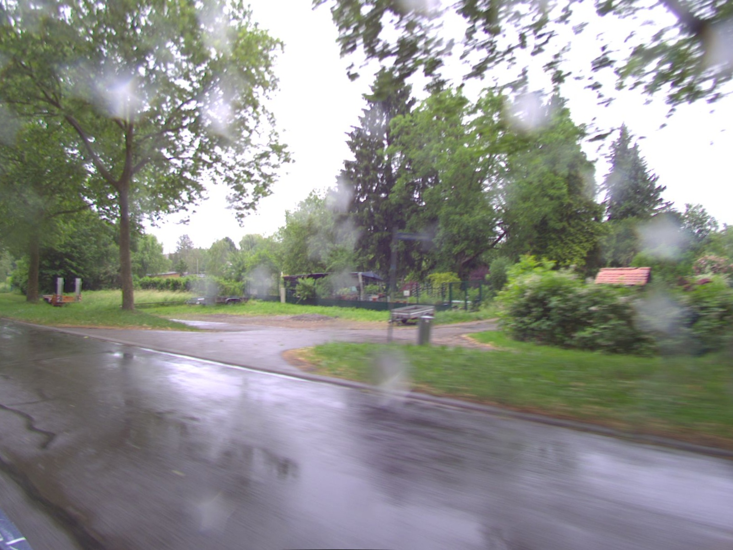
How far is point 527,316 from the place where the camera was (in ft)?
52.9

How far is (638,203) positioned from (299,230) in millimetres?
38046

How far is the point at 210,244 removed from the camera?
6576 centimetres

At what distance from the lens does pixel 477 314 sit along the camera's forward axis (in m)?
25.1

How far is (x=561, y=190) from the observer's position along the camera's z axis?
32925 millimetres

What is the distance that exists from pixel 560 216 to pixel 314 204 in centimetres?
4554

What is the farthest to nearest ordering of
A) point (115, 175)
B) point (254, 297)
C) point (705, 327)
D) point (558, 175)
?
1. point (254, 297)
2. point (558, 175)
3. point (115, 175)
4. point (705, 327)

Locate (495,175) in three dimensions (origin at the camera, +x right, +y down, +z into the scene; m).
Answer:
(10.87, -8.23, 39.47)

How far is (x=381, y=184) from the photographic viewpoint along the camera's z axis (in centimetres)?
4736

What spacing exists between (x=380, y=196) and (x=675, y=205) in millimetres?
30439

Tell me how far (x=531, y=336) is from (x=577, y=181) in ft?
78.6

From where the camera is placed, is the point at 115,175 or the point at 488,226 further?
the point at 488,226

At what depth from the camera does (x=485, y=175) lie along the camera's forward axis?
38.2 meters

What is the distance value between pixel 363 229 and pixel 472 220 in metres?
12.0

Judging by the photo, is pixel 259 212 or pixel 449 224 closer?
pixel 259 212

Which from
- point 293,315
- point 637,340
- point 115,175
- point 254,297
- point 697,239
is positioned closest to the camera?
point 637,340

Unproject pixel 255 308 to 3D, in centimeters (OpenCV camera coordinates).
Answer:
(-816, 236, 3304)

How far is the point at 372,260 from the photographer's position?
1718 inches

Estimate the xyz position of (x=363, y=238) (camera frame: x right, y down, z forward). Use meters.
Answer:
(-0.35, -3.39, 43.34)

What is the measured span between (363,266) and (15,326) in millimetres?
31507

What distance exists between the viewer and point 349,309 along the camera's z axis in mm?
30222

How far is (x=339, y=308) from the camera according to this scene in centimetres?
3075

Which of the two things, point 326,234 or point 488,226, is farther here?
point 326,234
